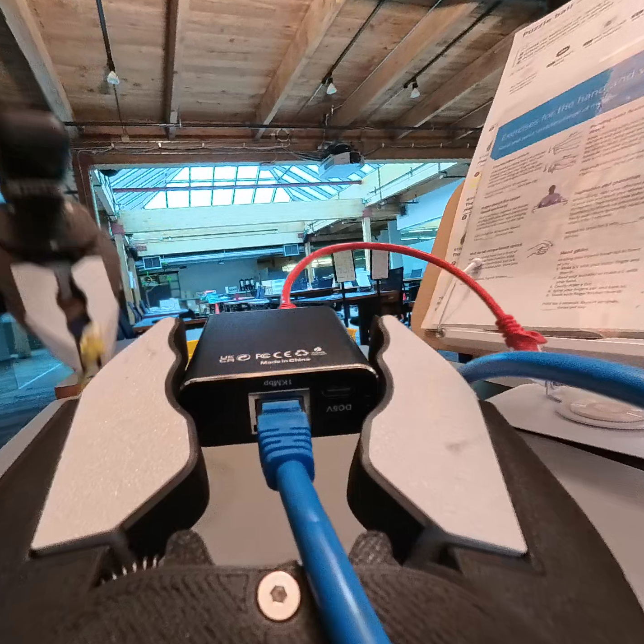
The camera sees pixel column 179, row 51 at a depth of 339.7cm.
Measured in 3D, the distance from pixel column 49, row 211 to pixel column 44, row 106 is 545.0cm.
Between pixel column 44, row 106 and pixel column 609, row 408, the one closer to the camera is pixel column 609, row 408.
In camera coordinates, pixel column 149, row 361 has a depth of 9.5cm.
The segment joining pixel column 149, row 361 and pixel column 333, row 6 has a length of 408.1cm.
Pixel column 116, row 499 has a depth from the camera of 6.0cm.
Between pixel column 333, row 6 and pixel column 49, row 211, the one lying at greater depth is pixel column 333, row 6.
